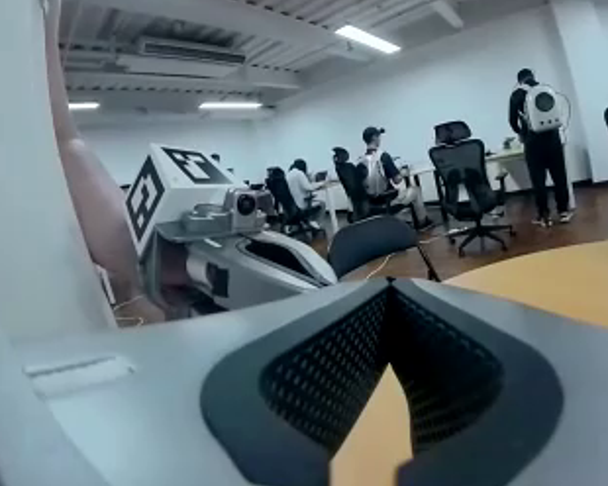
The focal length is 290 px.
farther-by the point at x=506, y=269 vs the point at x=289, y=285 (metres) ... 0.43
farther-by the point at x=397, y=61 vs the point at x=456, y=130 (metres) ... 1.56
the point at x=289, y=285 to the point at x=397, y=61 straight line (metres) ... 5.24
